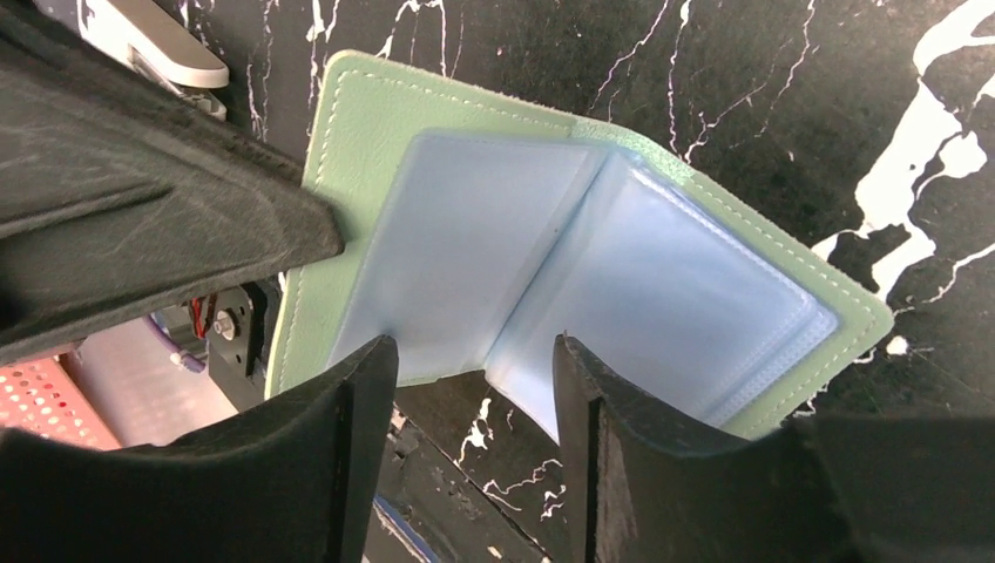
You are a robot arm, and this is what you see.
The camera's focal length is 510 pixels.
The sage-green card holder seen at (x=533, y=228) is located 0.039 m from the end effector's fingertips.
